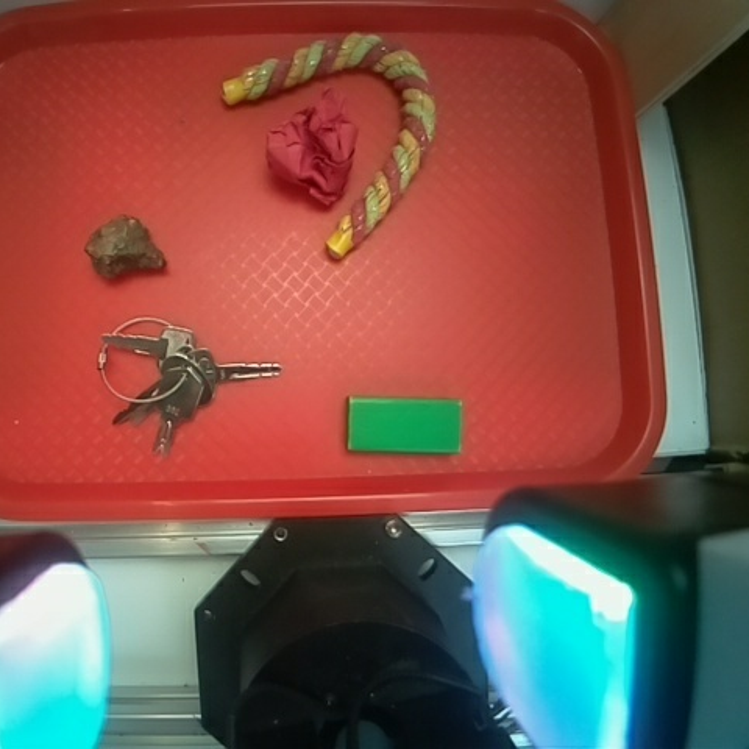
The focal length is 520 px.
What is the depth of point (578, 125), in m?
0.30
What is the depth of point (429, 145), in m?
0.29
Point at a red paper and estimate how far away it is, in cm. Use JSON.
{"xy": [314, 147], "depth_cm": 26.3}
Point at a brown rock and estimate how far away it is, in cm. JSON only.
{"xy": [124, 247], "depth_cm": 26.5}
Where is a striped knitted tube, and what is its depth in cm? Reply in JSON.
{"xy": [411, 153], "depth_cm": 28.2}
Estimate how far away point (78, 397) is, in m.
0.28
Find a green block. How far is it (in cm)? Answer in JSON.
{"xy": [404, 425], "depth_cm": 27.7}
